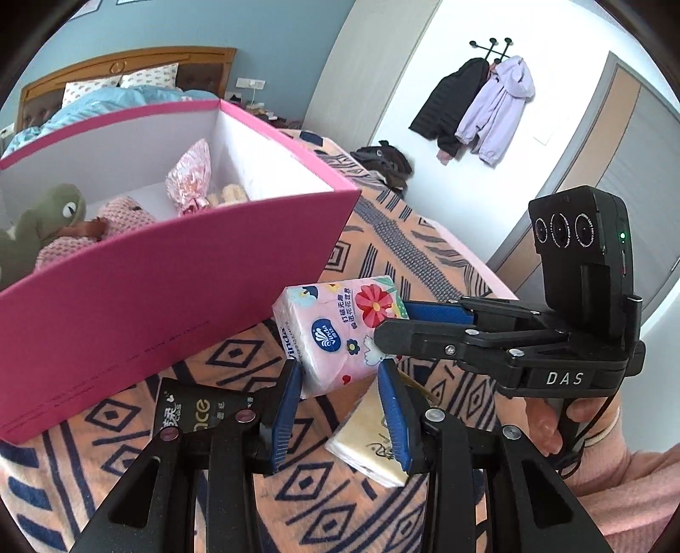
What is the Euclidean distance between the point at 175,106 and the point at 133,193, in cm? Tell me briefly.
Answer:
The distance of the point at 175,106 from the point at 133,193 is about 11.1 cm.
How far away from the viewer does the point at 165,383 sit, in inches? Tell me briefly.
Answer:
Measured from the camera, the point at 165,383 is 4.7 in away.
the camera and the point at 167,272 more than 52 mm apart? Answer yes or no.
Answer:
yes
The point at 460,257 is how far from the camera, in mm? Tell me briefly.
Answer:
Measured from the camera, the point at 460,257 is 391 mm away.
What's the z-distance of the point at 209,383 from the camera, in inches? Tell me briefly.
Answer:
From where the picture was taken, the point at 209,383 is about 5.8 in away.
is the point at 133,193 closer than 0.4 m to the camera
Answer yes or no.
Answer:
yes
